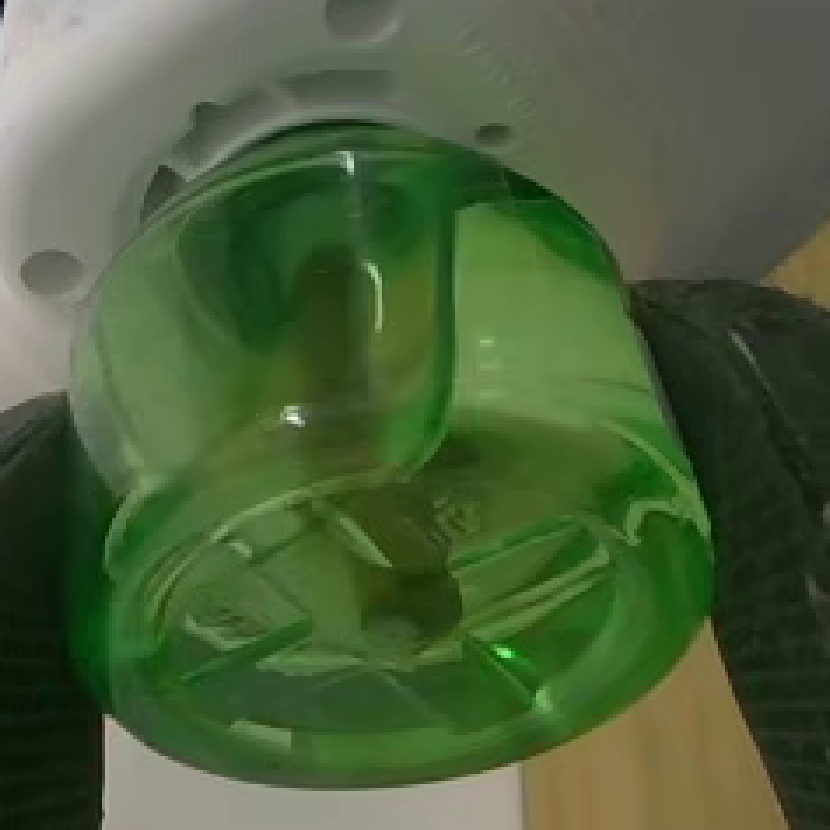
the translucent green bottle distance to camera: 89 mm
the translucent green bottle width across: 38 mm
